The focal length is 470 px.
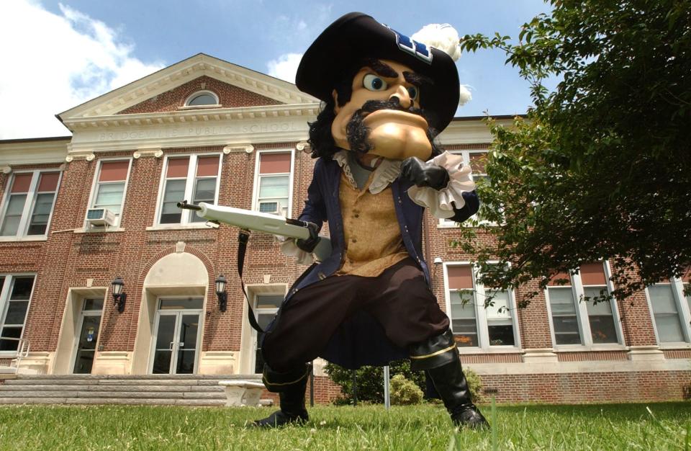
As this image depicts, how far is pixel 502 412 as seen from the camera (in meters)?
3.88

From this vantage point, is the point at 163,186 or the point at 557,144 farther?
the point at 163,186

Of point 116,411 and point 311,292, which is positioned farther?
point 116,411

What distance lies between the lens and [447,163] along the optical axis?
2508mm

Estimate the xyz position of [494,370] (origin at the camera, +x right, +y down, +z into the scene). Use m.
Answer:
(3.98, 3.88, 12.53)

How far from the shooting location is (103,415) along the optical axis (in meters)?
3.68

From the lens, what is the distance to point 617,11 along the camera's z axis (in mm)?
4594

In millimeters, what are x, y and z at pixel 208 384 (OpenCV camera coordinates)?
(-3341, 3867, 11406)

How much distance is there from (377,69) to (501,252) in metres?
5.88

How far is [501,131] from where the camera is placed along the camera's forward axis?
24.4ft

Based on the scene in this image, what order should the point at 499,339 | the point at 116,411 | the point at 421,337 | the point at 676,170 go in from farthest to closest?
the point at 499,339, the point at 676,170, the point at 116,411, the point at 421,337

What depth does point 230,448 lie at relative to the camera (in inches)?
68.4

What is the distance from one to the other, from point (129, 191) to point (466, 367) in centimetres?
1137

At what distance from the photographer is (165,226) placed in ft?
46.4

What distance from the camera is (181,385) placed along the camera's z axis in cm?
1140

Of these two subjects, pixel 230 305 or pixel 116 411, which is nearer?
pixel 116 411

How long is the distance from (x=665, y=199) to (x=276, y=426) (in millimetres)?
6452

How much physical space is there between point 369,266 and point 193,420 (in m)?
1.66

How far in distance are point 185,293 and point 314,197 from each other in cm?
1168

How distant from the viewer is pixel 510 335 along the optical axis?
13.1 metres

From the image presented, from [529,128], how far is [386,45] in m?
5.30

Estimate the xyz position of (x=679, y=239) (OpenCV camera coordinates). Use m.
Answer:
(4.82, 0.20, 6.76)

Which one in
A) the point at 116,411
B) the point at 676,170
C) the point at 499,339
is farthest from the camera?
the point at 499,339
